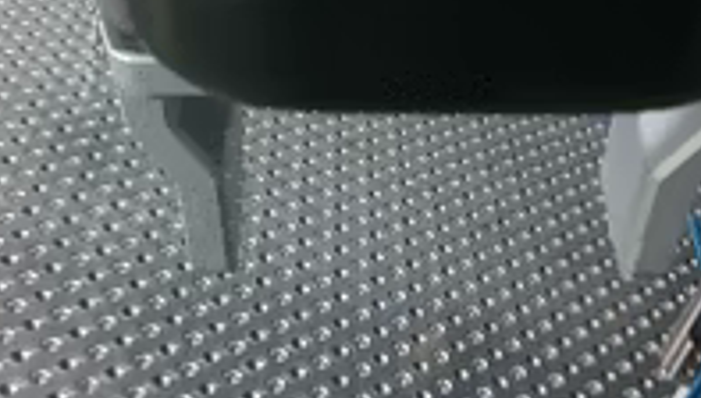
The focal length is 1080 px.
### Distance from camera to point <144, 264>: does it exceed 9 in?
yes

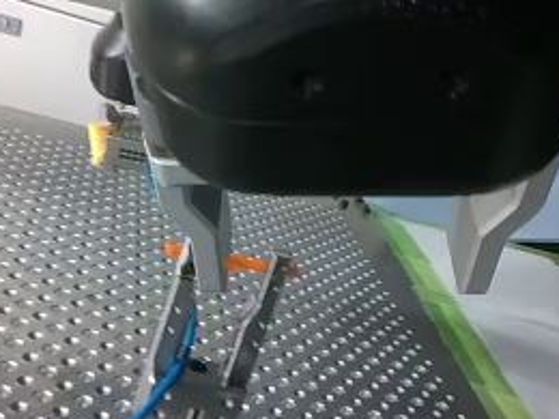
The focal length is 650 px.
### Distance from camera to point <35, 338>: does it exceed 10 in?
yes

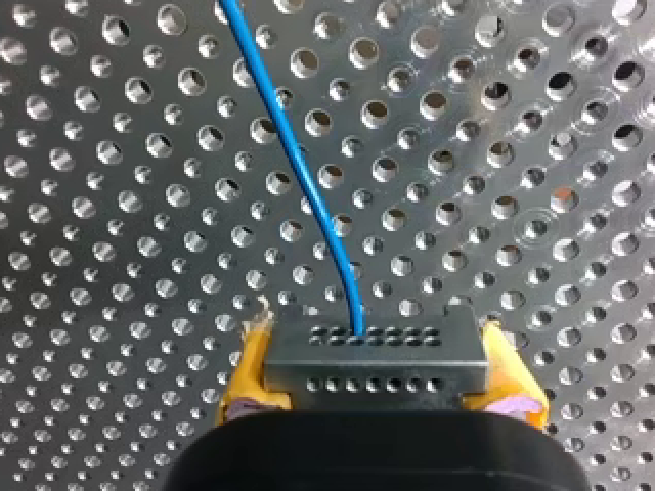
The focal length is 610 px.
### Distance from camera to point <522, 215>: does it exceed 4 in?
yes

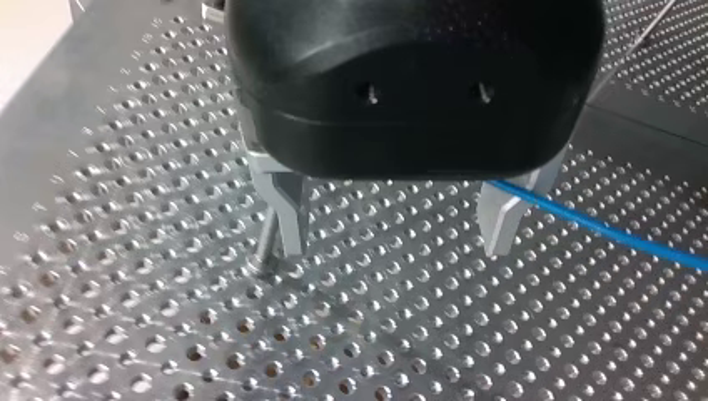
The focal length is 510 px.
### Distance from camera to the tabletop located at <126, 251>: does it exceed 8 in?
yes

